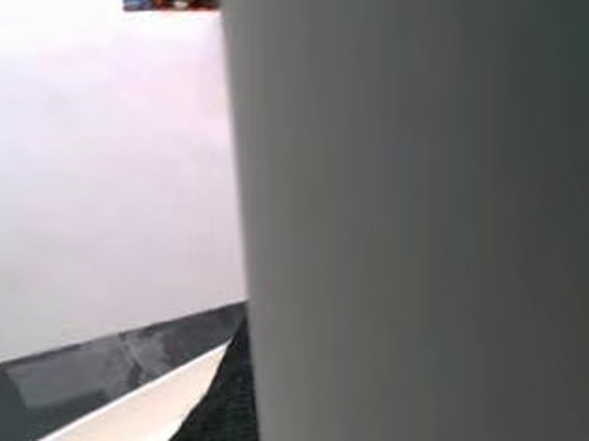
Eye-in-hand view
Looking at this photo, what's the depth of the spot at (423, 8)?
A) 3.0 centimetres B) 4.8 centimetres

B

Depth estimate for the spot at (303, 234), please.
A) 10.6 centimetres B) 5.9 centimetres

B

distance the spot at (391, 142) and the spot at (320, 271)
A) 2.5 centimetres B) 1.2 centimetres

B

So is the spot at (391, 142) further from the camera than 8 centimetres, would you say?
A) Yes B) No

B

